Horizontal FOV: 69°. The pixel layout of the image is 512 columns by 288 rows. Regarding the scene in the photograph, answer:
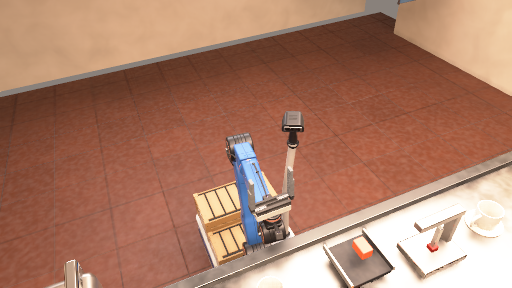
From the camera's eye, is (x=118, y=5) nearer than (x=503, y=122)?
No

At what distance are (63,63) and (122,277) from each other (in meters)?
3.240

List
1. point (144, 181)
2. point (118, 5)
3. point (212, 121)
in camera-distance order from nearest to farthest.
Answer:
point (144, 181), point (212, 121), point (118, 5)

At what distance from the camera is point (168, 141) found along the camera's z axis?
3.637m

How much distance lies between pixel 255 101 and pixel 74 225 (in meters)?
2.155

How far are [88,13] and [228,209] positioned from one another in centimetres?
341.6

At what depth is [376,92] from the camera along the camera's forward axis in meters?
4.135

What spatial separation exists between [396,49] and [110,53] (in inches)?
146.40

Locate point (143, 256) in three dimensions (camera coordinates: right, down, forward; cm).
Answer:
(-79.1, 79.1, 263.4)

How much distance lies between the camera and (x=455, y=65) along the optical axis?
449.5cm

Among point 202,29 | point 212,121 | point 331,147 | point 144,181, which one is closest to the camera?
point 144,181

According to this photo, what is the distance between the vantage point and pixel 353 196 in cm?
297.1

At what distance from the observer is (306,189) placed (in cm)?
305.5

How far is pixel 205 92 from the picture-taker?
14.149ft

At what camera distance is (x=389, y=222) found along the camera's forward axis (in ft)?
4.637

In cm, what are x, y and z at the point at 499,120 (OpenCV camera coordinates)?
(236.4, -22.8, 363.8)

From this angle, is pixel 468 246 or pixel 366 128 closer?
pixel 468 246

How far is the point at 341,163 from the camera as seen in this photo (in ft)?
10.743

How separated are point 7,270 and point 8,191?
2.835 feet

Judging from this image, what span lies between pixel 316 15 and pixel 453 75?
2258mm

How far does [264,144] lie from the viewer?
3.529 metres

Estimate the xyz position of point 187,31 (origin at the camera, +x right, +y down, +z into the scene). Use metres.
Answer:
(-0.924, -1.518, 5.057)

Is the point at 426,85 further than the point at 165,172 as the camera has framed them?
Yes
